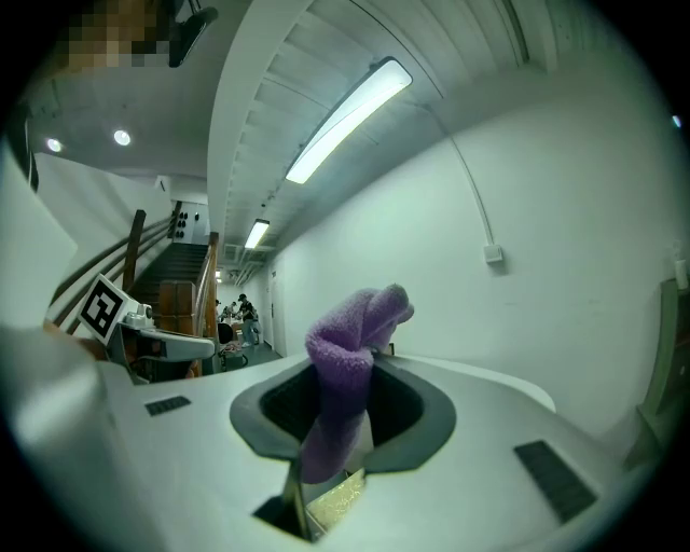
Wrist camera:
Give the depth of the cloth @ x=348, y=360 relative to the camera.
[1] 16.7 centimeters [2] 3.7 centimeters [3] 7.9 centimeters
[3]

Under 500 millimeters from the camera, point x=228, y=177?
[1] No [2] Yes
[1]

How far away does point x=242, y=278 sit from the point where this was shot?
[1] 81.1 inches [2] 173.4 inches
[2]

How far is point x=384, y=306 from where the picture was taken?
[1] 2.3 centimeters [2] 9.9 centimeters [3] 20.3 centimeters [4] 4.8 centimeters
[2]

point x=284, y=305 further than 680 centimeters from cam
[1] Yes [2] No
[2]

